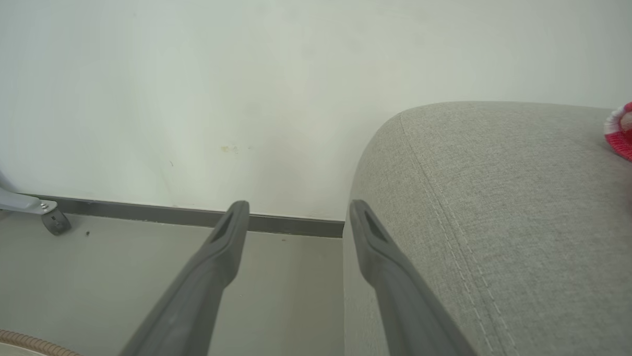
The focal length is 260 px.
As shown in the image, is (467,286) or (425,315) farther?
(467,286)

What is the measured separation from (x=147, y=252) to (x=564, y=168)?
67.5cm

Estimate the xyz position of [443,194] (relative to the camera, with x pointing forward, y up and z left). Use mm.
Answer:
(178, -12, -89)

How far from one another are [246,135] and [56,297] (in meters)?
0.482

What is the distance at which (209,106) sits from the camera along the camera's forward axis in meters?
0.442

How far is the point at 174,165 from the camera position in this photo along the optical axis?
517mm

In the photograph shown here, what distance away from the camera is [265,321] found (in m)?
0.422

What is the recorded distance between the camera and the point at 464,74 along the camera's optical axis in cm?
37.5

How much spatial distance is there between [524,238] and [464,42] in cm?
32.3

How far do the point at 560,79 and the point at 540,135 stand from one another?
0.247m

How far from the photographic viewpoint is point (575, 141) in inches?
7.63

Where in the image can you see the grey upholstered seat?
[497, 213]

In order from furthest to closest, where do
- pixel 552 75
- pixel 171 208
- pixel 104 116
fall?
pixel 171 208 → pixel 104 116 → pixel 552 75

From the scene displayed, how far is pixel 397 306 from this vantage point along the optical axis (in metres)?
0.065

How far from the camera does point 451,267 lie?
5.25 inches

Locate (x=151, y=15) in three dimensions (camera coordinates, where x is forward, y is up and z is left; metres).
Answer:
(0.374, 0.237, 0.239)

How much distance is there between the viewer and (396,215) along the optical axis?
20.1 cm

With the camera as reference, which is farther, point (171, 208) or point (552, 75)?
point (171, 208)
